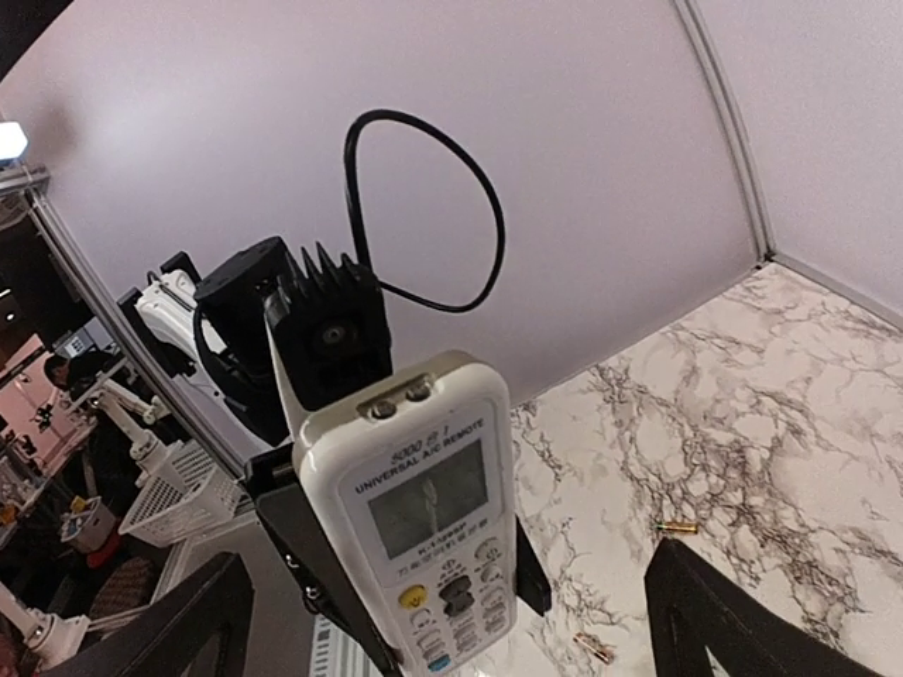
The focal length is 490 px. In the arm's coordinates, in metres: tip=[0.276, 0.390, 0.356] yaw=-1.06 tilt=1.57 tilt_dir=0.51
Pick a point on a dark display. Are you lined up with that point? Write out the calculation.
Dark display: at (446, 492)
Going straight down, the gripper lands: below the picture
Error right in the picture ≈ 0.003 m
Error up in the picture ≈ 0.019 m
Picture right, in the arm's axes = (cos(yaw), sin(yaw)) = (cos(-1.06), sin(-1.06)) = (0.489, -0.872)
Picture up, in the arm's axes = (-sin(yaw), cos(yaw)) = (0.872, 0.489)
Move = error right × picture right + error up × picture up = 0.003 × (0.489, -0.872) + 0.019 × (0.872, 0.489) = (0.018, 0.007) m
Target = tip + move = (0.276, 0.390) + (0.018, 0.007) = (0.294, 0.397) m
Distance to move = √(0.018² + 0.007²) = 0.019 m
Lined up (within 0.02 m)? 0.019 < 0.02, so yes
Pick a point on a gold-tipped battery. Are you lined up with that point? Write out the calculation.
Gold-tipped battery: at (672, 528)
Going straight down, the gripper lands: below the picture
Error right in the picture ≈ 0.075 m
Error up in the picture ≈ 0.226 m
Picture right, in the arm's axes = (cos(yaw), sin(yaw)) = (cos(-1.06), sin(-1.06)) = (0.489, -0.872)
Picture up, in the arm's axes = (-sin(yaw), cos(yaw)) = (0.872, 0.489)
Move = error right × picture right + error up × picture up = 0.075 × (0.489, -0.872) + 0.226 × (0.872, 0.489) = (0.234, 0.045) m
Target = tip + move = (0.276, 0.390) + (0.234, 0.045) = (0.510, 0.435) m
Distance to move = √(0.234² + 0.045²) = 0.238 m
Lined up (within 0.02 m)? 0.238 ≥ 0.02, so no
